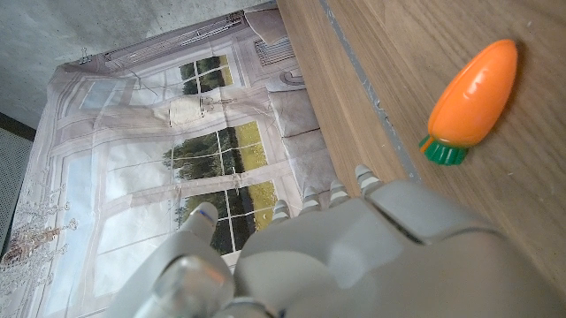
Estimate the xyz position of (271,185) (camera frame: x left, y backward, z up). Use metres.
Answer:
(0.021, -0.528, -0.054)

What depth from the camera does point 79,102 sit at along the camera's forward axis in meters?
0.65

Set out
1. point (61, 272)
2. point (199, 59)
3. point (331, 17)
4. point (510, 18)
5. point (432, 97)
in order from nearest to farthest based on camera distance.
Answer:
1. point (510, 18)
2. point (432, 97)
3. point (331, 17)
4. point (61, 272)
5. point (199, 59)

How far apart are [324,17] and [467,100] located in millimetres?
363

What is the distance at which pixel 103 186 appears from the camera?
499mm

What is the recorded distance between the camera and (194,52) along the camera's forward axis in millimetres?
793

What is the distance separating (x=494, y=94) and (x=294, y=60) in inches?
26.54

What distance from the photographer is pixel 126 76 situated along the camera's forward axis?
781 mm

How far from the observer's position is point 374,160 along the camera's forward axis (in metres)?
0.34

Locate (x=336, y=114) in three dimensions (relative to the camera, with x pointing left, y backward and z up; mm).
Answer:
(-134, -457, 106)

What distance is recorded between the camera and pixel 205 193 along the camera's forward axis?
49.6 centimetres

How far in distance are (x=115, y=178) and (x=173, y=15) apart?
2.541 ft

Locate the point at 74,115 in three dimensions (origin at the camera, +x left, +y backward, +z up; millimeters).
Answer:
(640, -617, 141)

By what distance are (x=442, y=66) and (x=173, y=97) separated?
2.441 feet

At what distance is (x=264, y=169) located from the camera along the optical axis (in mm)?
551

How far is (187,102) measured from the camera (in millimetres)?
675

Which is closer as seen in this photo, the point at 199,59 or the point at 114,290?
the point at 114,290

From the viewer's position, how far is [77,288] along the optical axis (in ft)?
1.34

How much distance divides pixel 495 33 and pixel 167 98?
0.79 meters

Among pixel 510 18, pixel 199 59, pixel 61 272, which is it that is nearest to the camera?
pixel 510 18

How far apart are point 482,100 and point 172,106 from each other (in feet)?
2.45

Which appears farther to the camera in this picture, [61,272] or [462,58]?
[61,272]

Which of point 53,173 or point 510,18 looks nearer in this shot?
point 510,18
